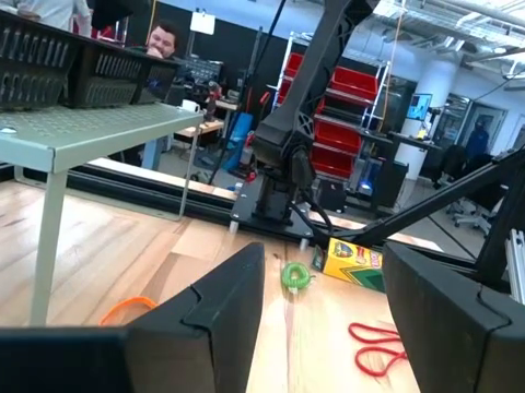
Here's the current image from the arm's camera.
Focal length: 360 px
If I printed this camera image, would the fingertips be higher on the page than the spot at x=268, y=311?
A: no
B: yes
B: yes
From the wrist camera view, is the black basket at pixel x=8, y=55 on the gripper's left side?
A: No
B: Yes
B: Yes
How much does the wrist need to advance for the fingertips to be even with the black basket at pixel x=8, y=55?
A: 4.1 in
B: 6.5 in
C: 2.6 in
A: 4.1 in
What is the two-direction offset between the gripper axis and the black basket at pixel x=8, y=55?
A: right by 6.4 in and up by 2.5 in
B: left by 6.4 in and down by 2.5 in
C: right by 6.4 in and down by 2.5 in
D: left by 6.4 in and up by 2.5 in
D: left by 6.4 in and up by 2.5 in
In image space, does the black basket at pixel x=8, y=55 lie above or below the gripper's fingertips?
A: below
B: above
B: above
